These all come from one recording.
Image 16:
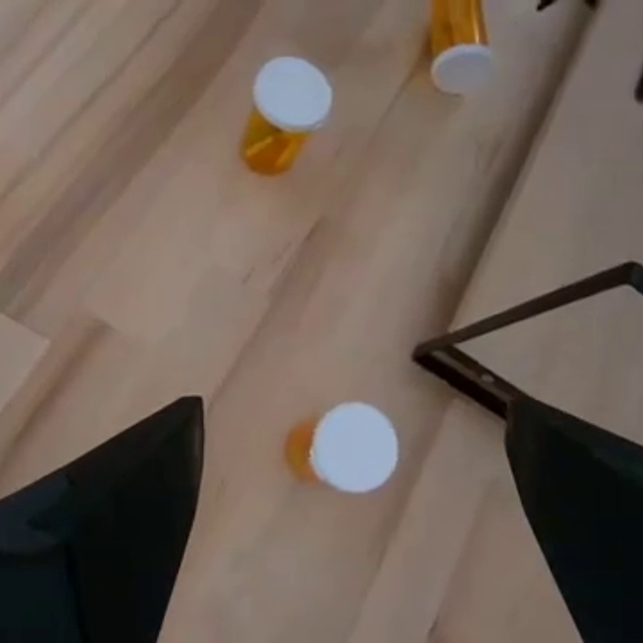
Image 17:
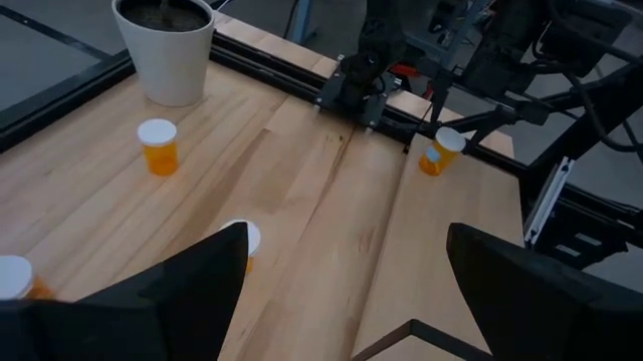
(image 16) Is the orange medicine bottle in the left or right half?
Right

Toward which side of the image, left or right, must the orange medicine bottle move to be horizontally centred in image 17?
Left

